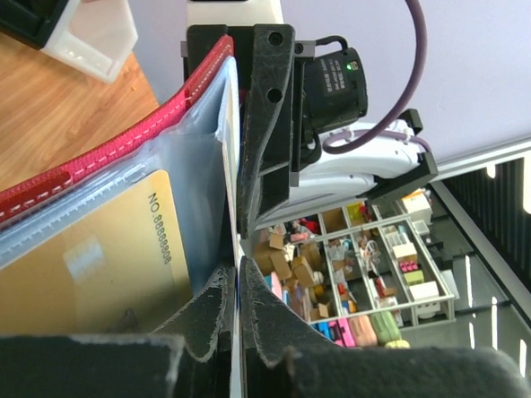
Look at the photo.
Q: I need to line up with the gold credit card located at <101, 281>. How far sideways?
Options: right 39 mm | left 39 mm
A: left 39 mm
